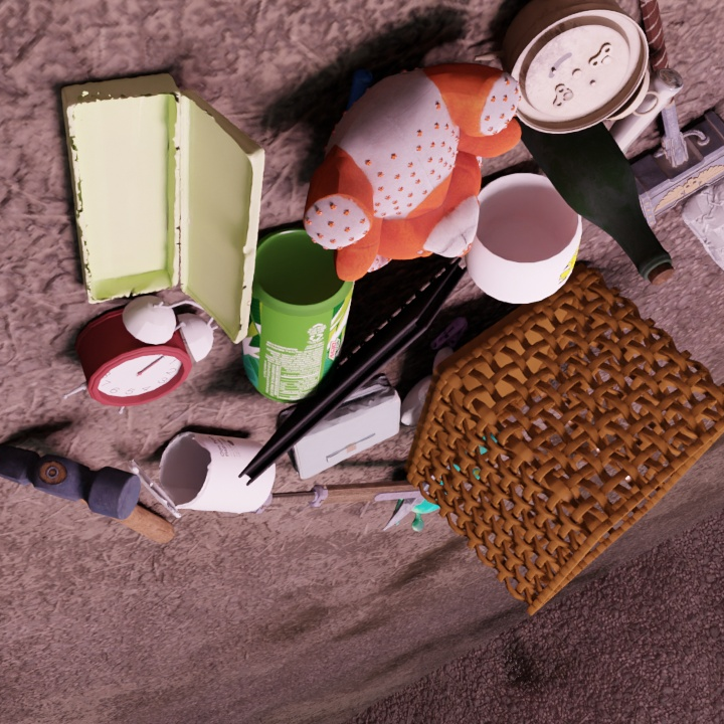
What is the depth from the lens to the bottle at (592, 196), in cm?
66.4
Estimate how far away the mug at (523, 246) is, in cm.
76.9
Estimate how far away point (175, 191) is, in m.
0.567
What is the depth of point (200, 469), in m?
0.872
